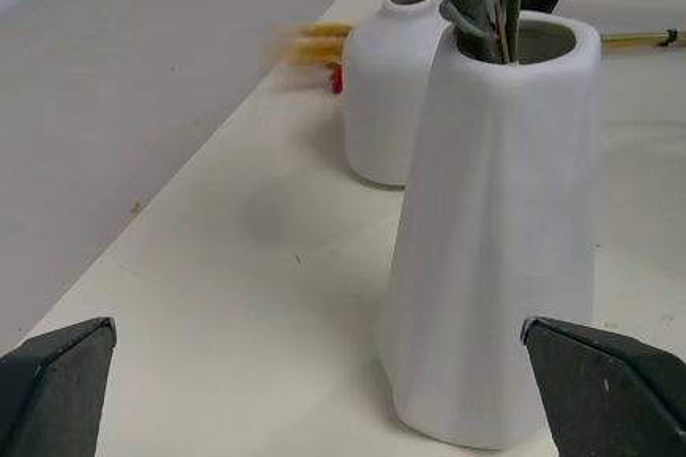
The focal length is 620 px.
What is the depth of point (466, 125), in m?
0.156
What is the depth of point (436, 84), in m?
0.160
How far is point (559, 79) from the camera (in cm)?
14.5
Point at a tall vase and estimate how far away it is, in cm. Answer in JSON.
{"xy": [495, 246], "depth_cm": 17.1}
